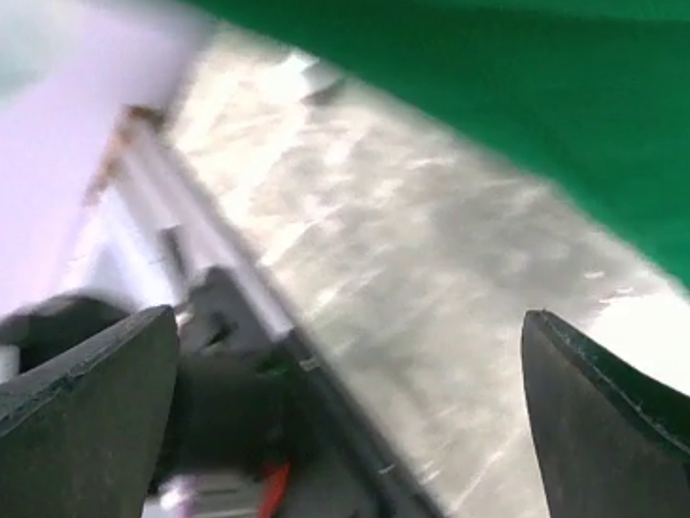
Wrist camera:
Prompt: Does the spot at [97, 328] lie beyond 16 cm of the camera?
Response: yes

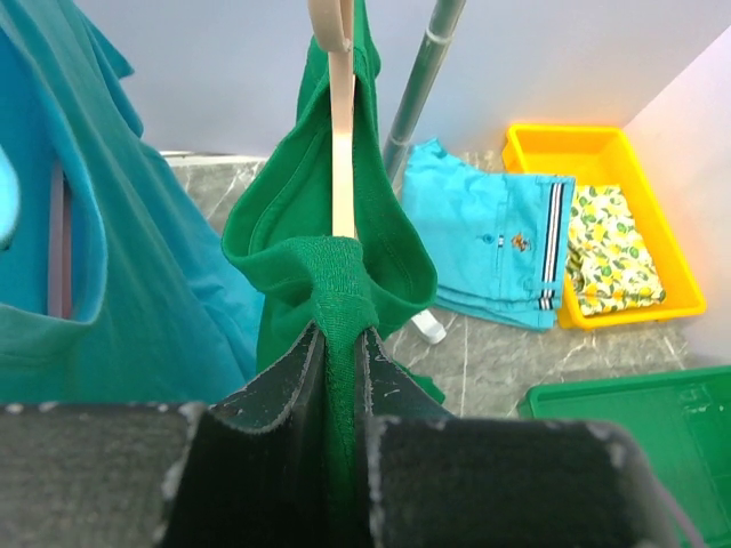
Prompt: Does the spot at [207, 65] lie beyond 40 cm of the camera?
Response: yes

